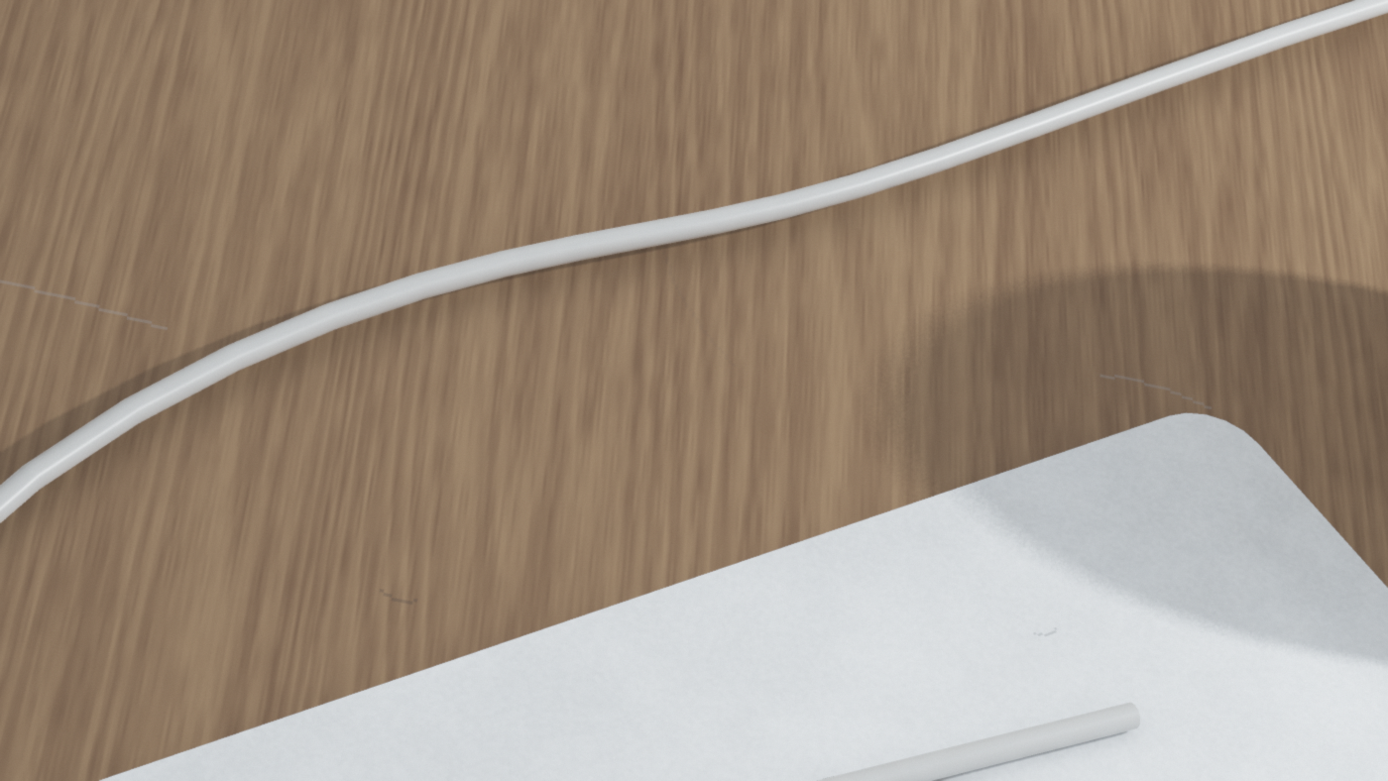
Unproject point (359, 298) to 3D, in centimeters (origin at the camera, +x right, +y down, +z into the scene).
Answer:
(-4.2, -1.1, 45.2)

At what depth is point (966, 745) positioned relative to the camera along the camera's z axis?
16.64 inches

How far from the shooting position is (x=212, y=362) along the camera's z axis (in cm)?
43.9

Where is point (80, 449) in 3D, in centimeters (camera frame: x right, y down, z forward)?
(-7.2, 0.7, 42.5)

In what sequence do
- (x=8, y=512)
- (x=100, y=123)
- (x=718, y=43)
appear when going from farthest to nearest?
(x=718, y=43), (x=100, y=123), (x=8, y=512)

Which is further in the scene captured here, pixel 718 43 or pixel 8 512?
pixel 718 43

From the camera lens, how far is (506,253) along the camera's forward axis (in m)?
0.464

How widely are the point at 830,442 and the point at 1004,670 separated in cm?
4.2

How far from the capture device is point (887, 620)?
0.438 meters

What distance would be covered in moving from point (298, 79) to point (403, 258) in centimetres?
3.6

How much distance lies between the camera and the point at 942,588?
1.458 ft

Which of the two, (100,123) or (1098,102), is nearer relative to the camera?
(100,123)

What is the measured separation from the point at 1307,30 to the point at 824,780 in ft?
0.577

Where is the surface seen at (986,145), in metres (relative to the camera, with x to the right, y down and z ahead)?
(0.041, -0.034, 0.503)

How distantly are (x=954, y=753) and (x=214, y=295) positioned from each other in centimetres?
11.1

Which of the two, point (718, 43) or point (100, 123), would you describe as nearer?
point (100, 123)

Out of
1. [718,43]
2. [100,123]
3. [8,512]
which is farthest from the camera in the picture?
[718,43]

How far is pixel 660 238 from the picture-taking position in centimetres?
47.5

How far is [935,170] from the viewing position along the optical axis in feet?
1.633

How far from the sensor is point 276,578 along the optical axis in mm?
424

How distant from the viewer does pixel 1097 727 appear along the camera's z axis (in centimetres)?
43.0

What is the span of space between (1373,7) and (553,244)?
0.149 metres
